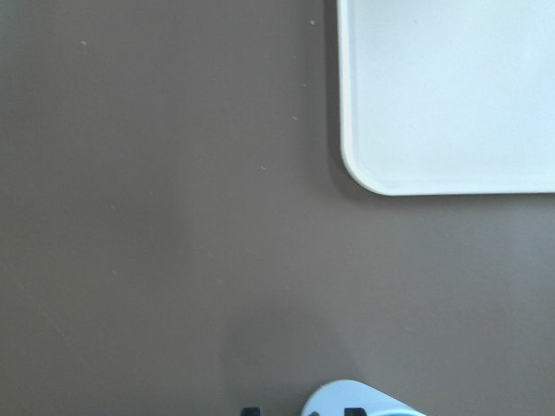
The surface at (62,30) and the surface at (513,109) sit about 0.323 m from each other.
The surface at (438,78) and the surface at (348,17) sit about 0.079 m from each other.
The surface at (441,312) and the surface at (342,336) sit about 0.073 m from each other.
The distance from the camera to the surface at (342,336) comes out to 0.282 m.
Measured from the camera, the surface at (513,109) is 0.316 m away.
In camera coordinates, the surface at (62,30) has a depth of 0.272 m.
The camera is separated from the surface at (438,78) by 0.309 m.
